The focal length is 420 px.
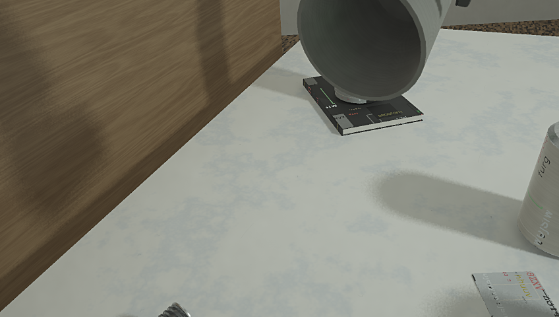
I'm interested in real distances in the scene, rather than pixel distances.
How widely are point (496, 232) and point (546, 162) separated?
89 millimetres

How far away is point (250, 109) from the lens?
0.660 m

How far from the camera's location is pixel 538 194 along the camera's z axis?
37.4 cm

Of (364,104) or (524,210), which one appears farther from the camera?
(364,104)

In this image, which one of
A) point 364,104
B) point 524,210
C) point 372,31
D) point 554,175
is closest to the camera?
point 372,31

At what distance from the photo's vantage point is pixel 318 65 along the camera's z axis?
29.2 cm

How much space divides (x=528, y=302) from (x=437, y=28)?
24.5 centimetres

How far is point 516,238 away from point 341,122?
26.3 cm

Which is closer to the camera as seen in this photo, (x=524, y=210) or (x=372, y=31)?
(x=372, y=31)

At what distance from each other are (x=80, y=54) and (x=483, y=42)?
28.94 inches

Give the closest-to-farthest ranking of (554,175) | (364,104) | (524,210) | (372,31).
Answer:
(372,31) → (554,175) → (524,210) → (364,104)

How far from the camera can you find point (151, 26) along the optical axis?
64.4 cm

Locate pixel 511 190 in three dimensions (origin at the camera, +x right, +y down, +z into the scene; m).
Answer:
(0.256, 0.035, 0.465)

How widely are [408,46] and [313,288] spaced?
21.6 cm

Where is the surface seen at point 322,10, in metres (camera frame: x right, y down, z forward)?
(0.029, -0.100, 0.284)

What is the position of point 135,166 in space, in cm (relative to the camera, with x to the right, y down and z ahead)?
(-22.8, 1.3, 66.9)

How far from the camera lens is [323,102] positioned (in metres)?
0.641

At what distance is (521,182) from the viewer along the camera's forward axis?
18.72 inches

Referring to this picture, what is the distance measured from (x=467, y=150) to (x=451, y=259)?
0.640 ft

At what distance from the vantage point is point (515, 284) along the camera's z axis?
362 mm

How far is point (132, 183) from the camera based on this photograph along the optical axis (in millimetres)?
670

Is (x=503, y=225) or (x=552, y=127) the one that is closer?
(x=552, y=127)

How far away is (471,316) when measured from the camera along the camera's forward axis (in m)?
0.340
